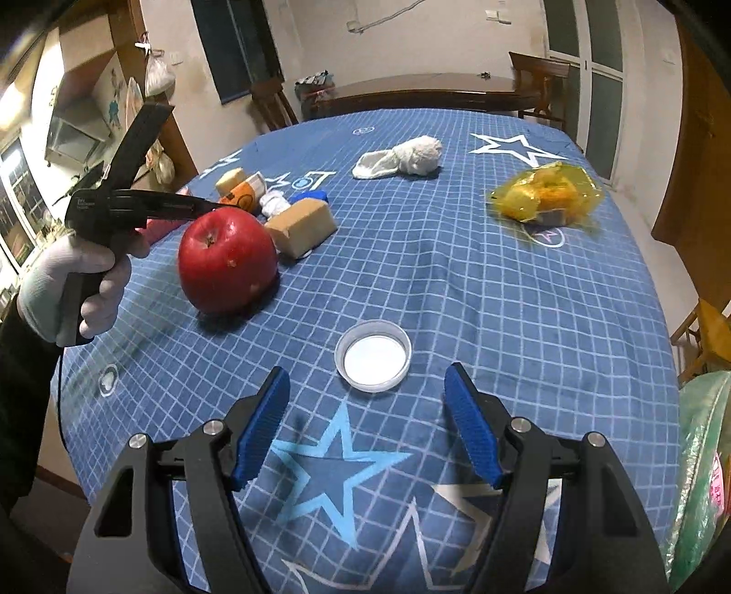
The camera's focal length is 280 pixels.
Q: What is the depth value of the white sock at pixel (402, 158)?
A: 0.276 m.
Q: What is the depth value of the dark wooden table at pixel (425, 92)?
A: 0.762 m.
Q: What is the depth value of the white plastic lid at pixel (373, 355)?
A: 0.152 m.
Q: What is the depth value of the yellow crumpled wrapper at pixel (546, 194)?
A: 0.184 m.
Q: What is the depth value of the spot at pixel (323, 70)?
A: 1.706 m.
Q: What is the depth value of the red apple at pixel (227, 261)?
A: 0.163 m.
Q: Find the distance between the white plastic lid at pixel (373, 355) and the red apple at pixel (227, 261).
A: 0.109 m.
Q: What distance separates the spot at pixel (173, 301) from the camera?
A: 0.225 m.
